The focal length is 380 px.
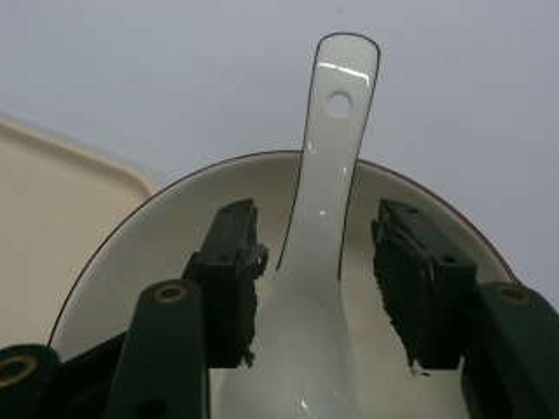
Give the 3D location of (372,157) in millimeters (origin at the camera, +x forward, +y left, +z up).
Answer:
(193, -48, 26)

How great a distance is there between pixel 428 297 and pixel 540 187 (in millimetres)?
153

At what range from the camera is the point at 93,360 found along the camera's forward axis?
0.06 meters

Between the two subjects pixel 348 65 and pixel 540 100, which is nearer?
pixel 348 65

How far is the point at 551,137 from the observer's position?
0.19 meters

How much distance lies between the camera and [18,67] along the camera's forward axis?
0.744 feet

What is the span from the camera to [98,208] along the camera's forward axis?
0.597 feet

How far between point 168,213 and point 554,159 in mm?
190

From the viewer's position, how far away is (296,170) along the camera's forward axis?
111 mm

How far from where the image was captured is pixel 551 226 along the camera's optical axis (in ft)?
0.57

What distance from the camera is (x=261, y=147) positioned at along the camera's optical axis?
0.647 feet

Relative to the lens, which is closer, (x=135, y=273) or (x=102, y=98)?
(x=135, y=273)

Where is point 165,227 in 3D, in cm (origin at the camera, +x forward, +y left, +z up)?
(10.9, 3.3, -0.5)

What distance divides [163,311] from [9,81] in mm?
230

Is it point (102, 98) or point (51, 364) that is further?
point (102, 98)

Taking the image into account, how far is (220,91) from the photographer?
21.3cm

